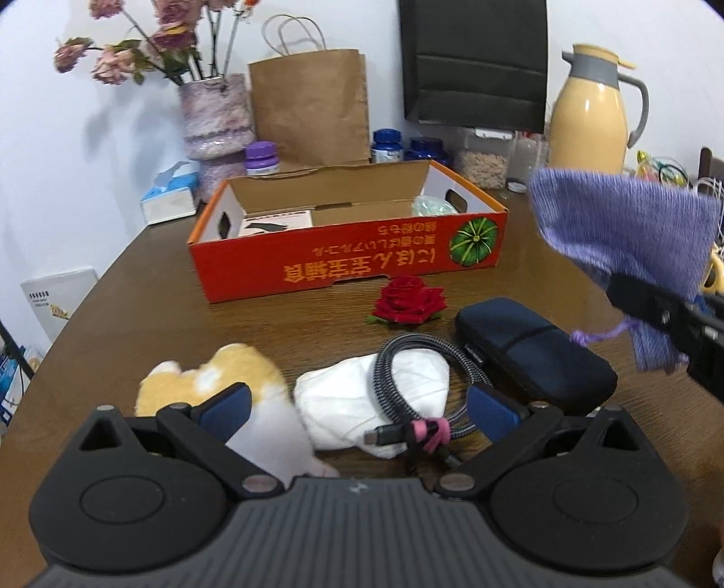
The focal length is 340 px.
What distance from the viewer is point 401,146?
0.60m

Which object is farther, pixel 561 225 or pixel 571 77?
pixel 571 77

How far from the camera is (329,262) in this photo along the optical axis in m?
0.33

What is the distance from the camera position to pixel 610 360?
0.25m

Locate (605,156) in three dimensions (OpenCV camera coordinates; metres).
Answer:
(0.376, -0.223, 0.382)

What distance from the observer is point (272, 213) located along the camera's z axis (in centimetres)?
50.8

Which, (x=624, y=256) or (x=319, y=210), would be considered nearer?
(x=624, y=256)

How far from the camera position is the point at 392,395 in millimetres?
201

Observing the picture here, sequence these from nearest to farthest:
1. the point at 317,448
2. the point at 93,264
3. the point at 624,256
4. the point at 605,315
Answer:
the point at 624,256 → the point at 317,448 → the point at 605,315 → the point at 93,264

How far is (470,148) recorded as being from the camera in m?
0.56

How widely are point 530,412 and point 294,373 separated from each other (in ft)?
0.63

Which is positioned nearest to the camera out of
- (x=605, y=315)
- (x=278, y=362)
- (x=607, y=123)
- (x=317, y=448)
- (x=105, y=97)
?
(x=317, y=448)

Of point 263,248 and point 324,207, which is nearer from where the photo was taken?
point 263,248

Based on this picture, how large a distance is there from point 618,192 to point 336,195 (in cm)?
45.2

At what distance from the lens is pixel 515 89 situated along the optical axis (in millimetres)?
477

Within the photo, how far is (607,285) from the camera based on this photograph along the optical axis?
0.13 meters

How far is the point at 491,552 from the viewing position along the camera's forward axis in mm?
39

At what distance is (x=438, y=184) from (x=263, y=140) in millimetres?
340

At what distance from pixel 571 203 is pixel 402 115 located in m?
0.59

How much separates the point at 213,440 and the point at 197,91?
1.898ft

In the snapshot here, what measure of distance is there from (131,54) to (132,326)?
1.423ft

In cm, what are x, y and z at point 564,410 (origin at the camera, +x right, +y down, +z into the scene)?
(12.2, 6.5, 16.8)

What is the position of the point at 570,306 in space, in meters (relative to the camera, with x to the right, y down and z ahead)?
(0.225, 0.005, 0.312)
